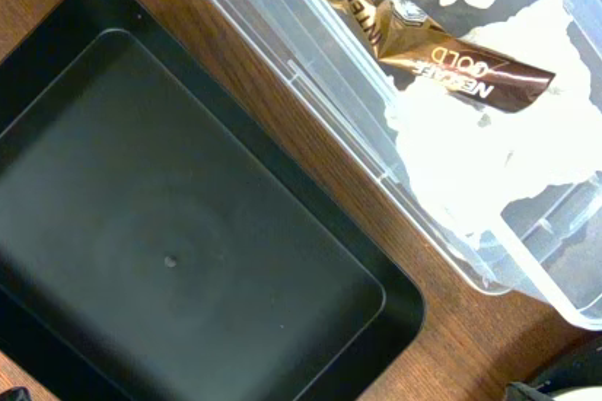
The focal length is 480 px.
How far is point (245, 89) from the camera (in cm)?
29.7
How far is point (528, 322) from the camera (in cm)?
33.9
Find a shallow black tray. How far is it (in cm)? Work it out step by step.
Pixel: (99, 213)
Opposite edges: (34, 376), (270, 140)
Apparent size = sqrt((270 - 34)^2 + (376 - 140)^2) = 334 px
Actual size: about 19.4 cm
Distance = focal length * actual size / apparent size = 480 * 19.4 / 334 = 27.9 cm
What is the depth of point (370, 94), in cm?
22.1
